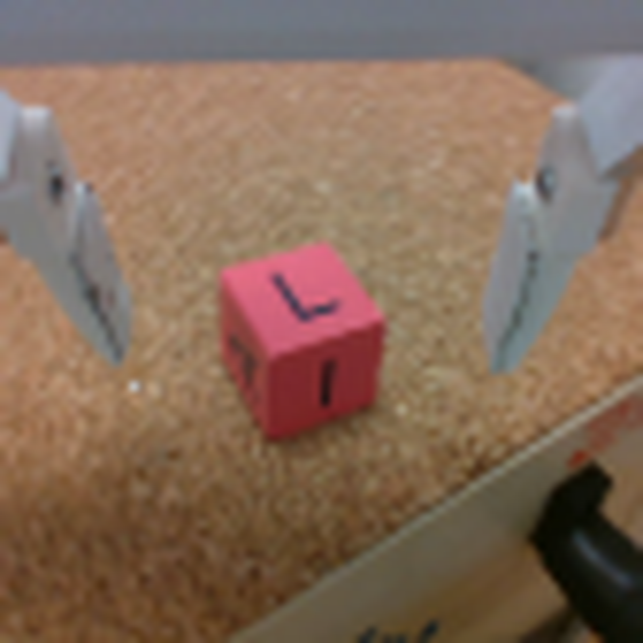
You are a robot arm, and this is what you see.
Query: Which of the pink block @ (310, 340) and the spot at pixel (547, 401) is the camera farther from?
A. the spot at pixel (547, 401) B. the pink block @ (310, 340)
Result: A
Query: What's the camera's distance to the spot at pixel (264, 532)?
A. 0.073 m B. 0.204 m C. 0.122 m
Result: B
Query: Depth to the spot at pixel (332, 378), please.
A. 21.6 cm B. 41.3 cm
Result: A
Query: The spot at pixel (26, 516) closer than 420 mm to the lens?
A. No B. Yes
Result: B
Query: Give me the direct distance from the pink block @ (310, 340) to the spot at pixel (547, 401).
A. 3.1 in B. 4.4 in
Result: A
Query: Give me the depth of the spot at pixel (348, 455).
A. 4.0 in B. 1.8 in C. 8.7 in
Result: C
